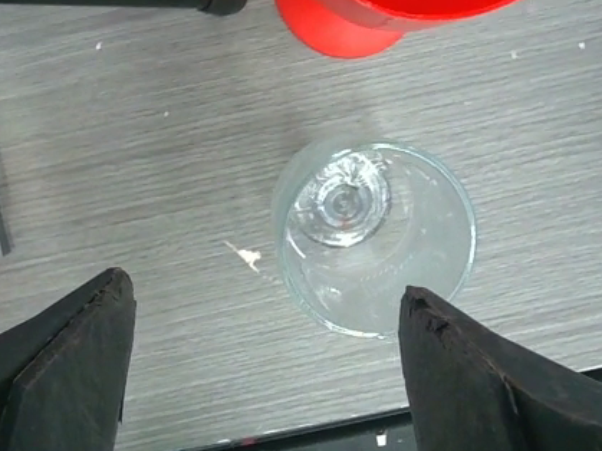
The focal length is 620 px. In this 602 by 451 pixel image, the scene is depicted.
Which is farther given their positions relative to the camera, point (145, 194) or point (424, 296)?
point (145, 194)

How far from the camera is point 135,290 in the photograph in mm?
321

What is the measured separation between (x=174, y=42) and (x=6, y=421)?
0.251 metres

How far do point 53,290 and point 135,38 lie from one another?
0.136 metres

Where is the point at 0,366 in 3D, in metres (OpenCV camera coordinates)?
(-0.043, 0.020, 0.088)

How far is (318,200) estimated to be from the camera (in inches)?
12.47

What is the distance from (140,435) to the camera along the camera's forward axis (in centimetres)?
33.7

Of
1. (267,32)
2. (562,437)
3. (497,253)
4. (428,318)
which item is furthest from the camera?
(497,253)

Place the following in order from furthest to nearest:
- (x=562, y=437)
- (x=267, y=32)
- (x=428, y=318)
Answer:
(x=267, y=32), (x=428, y=318), (x=562, y=437)

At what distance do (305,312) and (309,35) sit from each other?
141 mm

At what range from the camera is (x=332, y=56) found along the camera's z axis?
12.05 inches

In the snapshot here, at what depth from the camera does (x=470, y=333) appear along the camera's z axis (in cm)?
10.8

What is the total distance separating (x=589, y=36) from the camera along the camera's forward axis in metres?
0.312

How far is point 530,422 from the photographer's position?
3.00 inches

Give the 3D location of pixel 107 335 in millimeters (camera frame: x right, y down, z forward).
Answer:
(-39, 22, 125)

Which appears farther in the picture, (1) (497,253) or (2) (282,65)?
(1) (497,253)

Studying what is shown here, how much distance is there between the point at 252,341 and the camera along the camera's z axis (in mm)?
330

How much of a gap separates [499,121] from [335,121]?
0.083 m

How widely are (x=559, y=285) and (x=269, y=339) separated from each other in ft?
0.516

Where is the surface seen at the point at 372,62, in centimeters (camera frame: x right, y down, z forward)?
(3.5, -8.1, 30.8)

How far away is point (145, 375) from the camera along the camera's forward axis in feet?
1.084

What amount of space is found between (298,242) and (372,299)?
0.050 metres

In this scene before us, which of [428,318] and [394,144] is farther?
[394,144]
